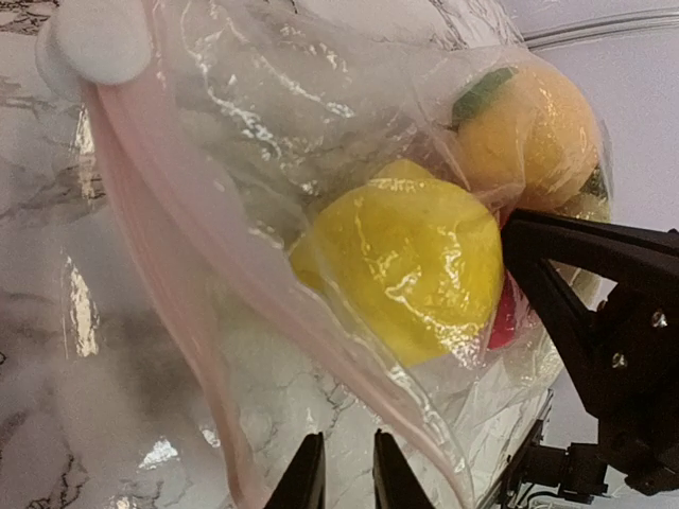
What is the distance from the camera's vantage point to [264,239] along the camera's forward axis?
12.9cm

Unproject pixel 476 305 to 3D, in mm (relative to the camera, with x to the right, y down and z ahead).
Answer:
(42, 14, 108)

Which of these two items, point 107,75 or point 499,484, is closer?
point 107,75

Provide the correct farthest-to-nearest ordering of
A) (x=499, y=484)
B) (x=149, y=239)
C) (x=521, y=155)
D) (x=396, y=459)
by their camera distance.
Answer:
(x=499, y=484) → (x=521, y=155) → (x=149, y=239) → (x=396, y=459)

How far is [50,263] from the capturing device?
7.5cm

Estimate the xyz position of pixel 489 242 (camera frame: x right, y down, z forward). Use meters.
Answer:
(0.046, -0.006, 0.109)

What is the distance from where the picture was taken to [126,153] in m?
0.091

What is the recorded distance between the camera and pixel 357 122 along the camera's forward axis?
0.552 feet

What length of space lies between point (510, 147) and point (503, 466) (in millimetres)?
418

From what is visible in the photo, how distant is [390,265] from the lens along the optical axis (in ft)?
0.330

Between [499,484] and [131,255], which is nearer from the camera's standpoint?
[131,255]

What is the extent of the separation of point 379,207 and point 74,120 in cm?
9.6

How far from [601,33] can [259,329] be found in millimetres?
812

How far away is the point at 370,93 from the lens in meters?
0.177

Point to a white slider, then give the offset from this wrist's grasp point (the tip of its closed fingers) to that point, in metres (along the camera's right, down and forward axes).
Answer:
[101, 37], offset (-0.078, -0.124, -0.014)

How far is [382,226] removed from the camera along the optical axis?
10.2cm

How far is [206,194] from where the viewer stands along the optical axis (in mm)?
111

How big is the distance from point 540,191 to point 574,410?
2.200 feet

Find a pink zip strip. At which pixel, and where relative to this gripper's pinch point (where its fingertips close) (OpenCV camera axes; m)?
(159, 244), offset (-0.058, -0.058, 0.007)
